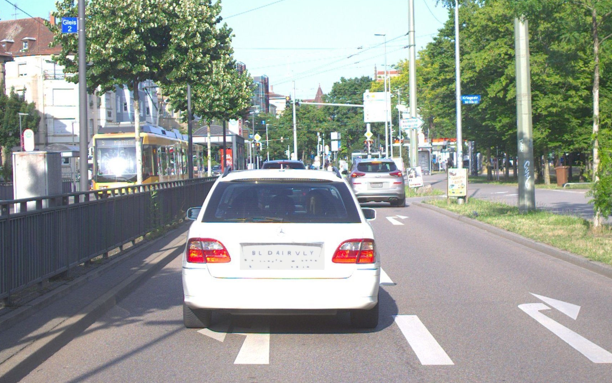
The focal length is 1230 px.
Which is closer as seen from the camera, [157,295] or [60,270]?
[60,270]

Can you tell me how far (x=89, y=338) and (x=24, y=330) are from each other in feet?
1.97

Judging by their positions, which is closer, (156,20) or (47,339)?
(47,339)

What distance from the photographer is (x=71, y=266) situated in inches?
541

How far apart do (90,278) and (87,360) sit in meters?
4.61

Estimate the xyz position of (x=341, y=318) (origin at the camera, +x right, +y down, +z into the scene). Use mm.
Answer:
(293, 1030, 10074)

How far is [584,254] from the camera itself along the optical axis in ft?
61.0

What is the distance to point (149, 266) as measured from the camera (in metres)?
16.7

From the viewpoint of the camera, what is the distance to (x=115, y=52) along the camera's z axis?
24.0m

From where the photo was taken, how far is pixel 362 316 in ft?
33.0

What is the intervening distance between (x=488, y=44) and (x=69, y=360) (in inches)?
2136

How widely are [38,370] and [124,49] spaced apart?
15.8 m

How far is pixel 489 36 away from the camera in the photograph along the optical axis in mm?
59616

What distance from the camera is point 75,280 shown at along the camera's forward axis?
1392 cm

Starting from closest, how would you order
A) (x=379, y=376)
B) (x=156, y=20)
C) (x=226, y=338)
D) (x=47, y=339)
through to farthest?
(x=379, y=376) < (x=47, y=339) < (x=226, y=338) < (x=156, y=20)

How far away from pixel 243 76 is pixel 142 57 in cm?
1896

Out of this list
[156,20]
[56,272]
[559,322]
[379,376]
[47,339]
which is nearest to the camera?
[379,376]

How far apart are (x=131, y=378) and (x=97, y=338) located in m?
2.07

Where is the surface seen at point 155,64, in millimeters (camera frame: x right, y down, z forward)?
(-2989, -2503, 24490)

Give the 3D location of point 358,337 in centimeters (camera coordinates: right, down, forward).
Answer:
(47, 130, 1111)

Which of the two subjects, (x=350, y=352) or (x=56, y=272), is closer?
(x=350, y=352)

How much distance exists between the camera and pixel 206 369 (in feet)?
30.8

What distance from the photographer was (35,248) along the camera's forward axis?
11.9 m
